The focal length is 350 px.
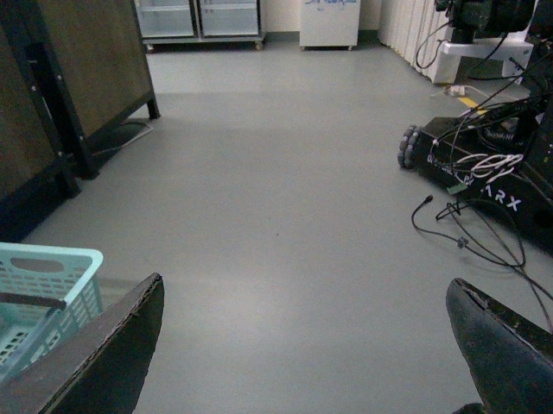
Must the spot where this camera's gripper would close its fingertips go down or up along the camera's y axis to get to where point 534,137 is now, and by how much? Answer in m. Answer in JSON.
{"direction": "up", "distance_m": 0.194}

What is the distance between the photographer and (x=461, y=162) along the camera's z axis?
0.980m

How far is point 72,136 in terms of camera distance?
111.5 centimetres

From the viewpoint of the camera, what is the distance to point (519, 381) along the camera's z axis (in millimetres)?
74

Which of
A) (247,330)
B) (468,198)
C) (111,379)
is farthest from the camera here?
(468,198)

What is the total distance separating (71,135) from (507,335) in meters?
1.292

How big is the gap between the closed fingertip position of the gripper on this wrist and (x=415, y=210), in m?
1.014

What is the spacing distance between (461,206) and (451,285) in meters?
1.034

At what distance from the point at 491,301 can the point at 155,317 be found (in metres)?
0.087

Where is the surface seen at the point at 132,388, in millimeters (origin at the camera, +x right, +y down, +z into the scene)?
(-35, 43, 83)

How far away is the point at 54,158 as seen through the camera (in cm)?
106.0

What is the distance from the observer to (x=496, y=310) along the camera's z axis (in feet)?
0.270

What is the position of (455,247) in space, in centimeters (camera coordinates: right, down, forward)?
(46.2, 9.5, 88.3)

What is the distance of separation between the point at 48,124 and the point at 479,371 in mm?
1243

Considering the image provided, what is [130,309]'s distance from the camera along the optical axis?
0.080 m

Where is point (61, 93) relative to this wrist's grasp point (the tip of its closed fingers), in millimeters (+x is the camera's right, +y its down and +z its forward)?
(-666, -383, 942)

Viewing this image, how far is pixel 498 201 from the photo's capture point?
2.930 ft

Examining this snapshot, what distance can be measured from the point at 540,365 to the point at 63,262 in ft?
2.345

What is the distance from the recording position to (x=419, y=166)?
1.137 m

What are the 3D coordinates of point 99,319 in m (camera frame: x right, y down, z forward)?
(-0.040, 0.024, 0.077)

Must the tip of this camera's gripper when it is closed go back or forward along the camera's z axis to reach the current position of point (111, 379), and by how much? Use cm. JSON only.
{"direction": "back", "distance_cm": 2.7}

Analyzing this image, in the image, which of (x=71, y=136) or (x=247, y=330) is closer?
(x=247, y=330)

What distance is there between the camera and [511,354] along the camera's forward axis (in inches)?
2.97

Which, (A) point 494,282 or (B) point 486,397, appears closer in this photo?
(B) point 486,397

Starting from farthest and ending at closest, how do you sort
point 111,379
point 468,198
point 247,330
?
point 468,198 > point 247,330 > point 111,379

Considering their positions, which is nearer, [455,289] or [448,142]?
[455,289]

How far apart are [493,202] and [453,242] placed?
154 millimetres
